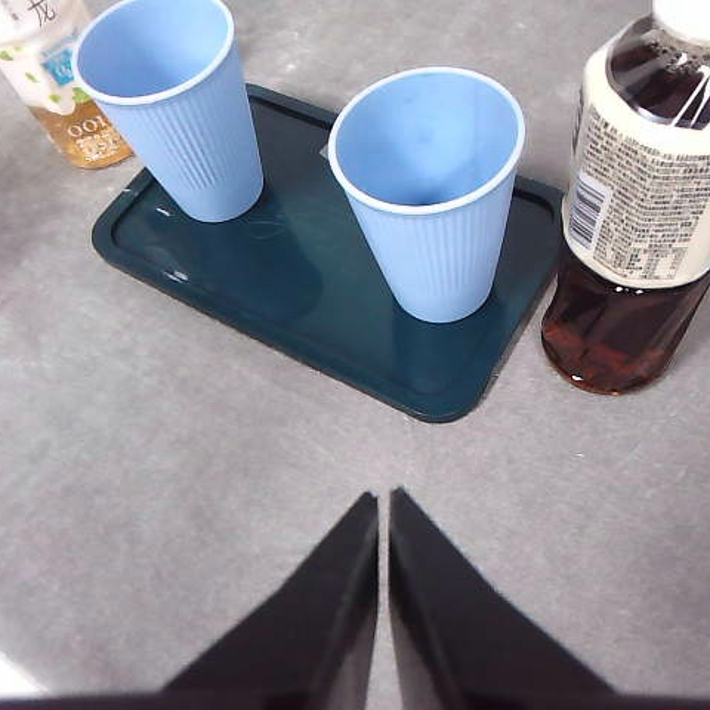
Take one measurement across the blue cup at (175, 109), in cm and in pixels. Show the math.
Actual size ≈ 7.0 cm
Endpoints: (113, 122), (246, 96)
Apparent size = sqrt((246 - 113)^2 + (122 - 96)^2) = 136 px
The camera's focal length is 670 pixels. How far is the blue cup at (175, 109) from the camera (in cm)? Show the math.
Depth = focal length * actual size / apparent size = 670 * 7.0 / 136 = 34.5 cm
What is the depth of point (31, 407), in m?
0.378
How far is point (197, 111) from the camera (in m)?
0.335
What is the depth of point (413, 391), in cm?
34.8
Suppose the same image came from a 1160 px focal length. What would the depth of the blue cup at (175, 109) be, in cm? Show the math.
Depth = focal length * actual size / apparent size = 1160 * 7.0 / 136 = 59.7 cm
